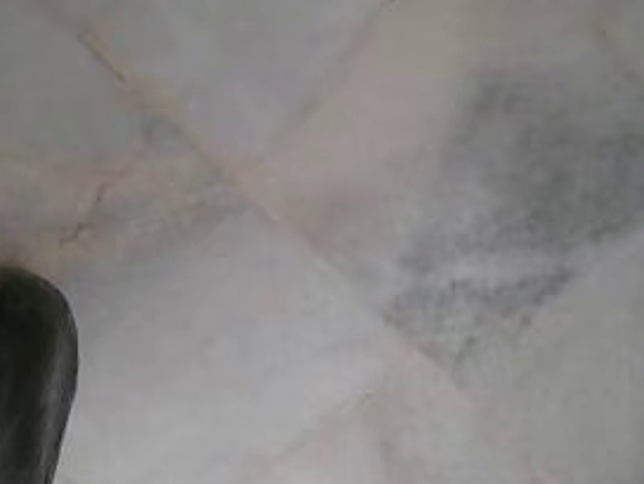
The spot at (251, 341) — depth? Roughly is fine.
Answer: 25 in.
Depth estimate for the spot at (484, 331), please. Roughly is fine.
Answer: 26 in.
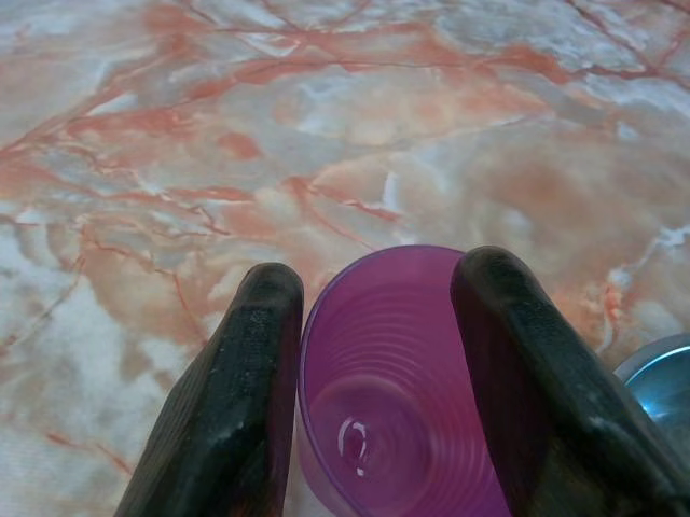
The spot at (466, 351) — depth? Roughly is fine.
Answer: 4 in.
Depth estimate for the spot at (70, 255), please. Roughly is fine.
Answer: 8 in.
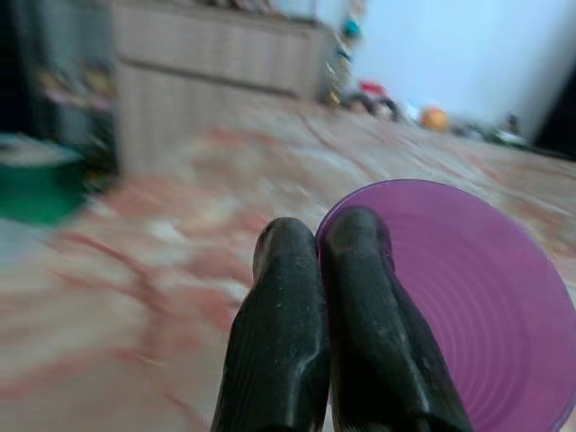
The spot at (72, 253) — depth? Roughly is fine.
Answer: 12 in.
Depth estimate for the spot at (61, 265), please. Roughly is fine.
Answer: 11 in.
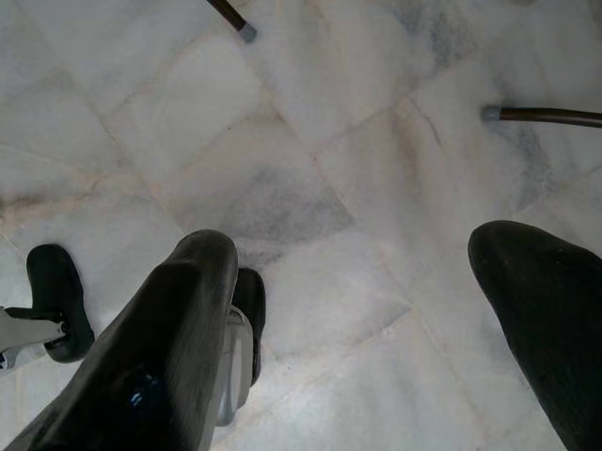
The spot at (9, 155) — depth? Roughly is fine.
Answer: 24 in.
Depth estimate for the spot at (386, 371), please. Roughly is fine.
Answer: 25 in.
